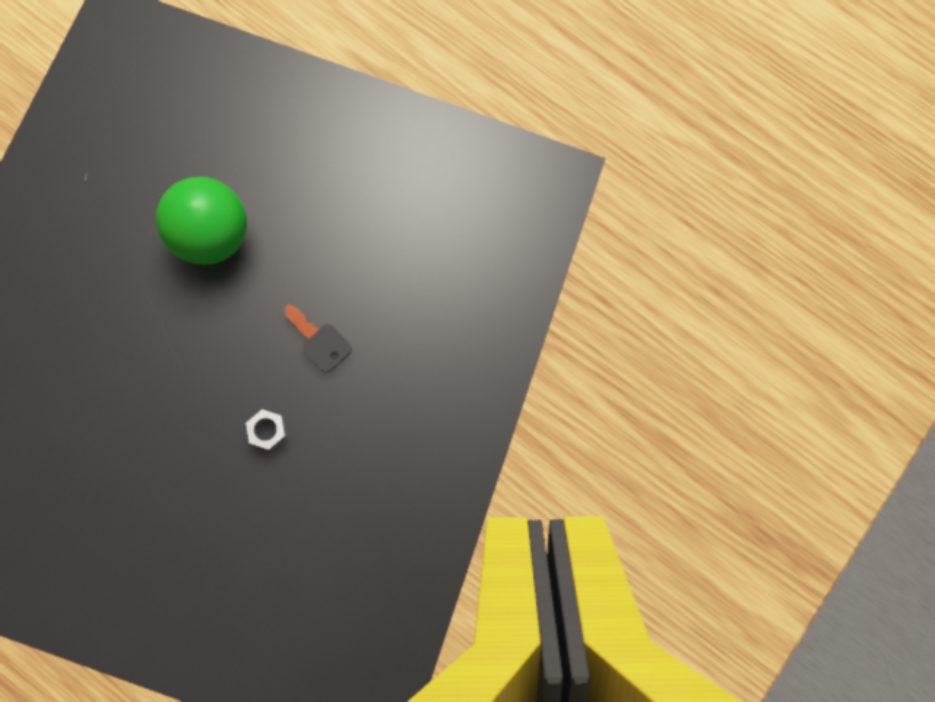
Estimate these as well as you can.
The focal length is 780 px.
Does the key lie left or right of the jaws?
left
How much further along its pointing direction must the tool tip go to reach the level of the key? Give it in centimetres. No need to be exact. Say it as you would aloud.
twenty-five centimetres
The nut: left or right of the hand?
left
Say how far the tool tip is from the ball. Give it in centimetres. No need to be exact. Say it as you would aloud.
twenty-nine centimetres
